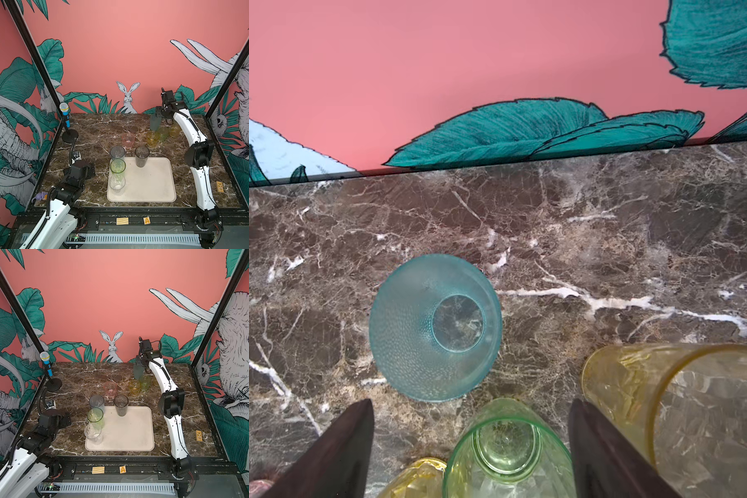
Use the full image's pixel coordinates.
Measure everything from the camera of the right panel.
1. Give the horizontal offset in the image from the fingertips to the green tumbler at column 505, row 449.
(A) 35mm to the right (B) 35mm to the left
A
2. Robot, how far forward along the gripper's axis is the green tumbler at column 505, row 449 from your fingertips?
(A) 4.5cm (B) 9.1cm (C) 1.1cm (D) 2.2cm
B
